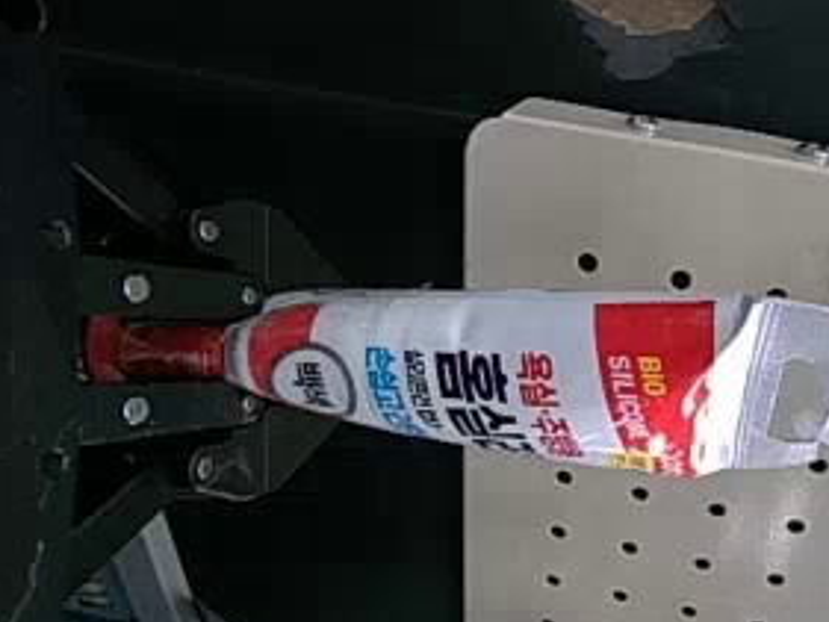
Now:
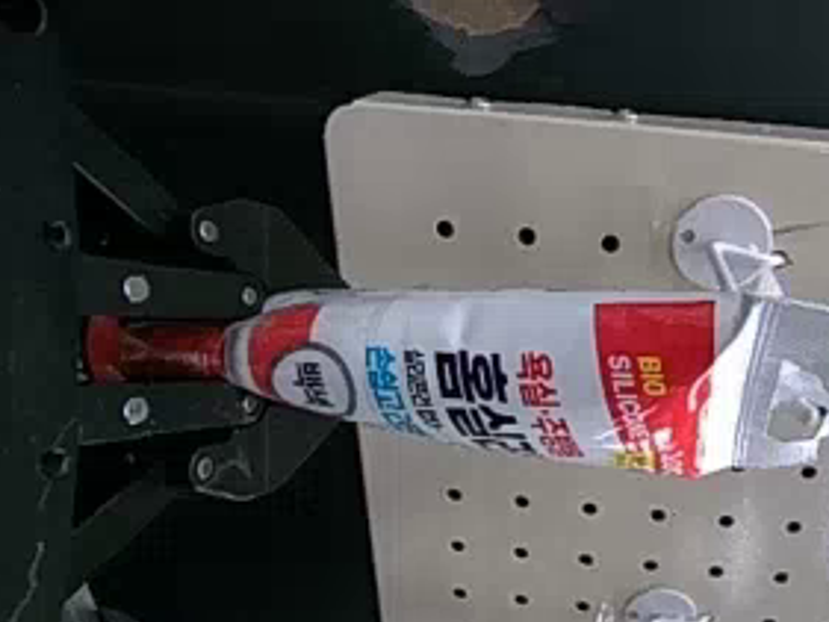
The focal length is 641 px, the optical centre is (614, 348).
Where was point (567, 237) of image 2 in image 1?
[727, 284]
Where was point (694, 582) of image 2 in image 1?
out of view
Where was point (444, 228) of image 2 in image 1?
[586, 261]
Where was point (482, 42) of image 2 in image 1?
[642, 43]
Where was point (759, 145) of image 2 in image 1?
out of view
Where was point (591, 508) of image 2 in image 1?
[703, 563]
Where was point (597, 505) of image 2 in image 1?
[710, 561]
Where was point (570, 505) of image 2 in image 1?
[681, 558]
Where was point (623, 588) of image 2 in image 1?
out of view
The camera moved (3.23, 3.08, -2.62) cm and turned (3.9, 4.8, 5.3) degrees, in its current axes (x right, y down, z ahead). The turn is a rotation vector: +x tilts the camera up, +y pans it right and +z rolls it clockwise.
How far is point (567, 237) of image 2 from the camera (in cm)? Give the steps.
In image 1: (727, 284)
Lens distortion: small
Without the rotation = (727, 284) rotated by (-3.9, -4.8, -5.3) degrees = (668, 321)
Disparity in x = 668 - 567 = 101 px
Pixels from centre = 668 - 614 = 54 px
Depth = (focal length * move right - pixels from centre * move ahead) / disparity = (641 * 3.23 - 54 * (-2.62)) / 101 = (2070.43 - (-141.48)) / 101 = 2211.91 / 101 = 21.9 cm
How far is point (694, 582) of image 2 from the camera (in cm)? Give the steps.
In image 1: out of view, so can't triangulate
Depth: about 28.6 cm
